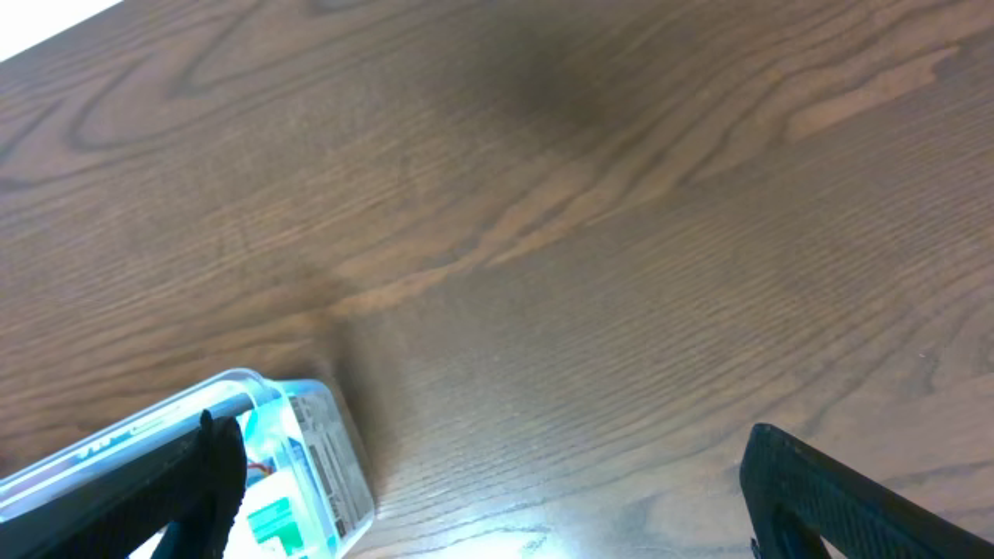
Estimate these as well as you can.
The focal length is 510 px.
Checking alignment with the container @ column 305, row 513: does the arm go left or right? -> Left.
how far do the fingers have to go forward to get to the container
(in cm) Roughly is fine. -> Roughly 14 cm.
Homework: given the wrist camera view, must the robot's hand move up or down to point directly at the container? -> Down.
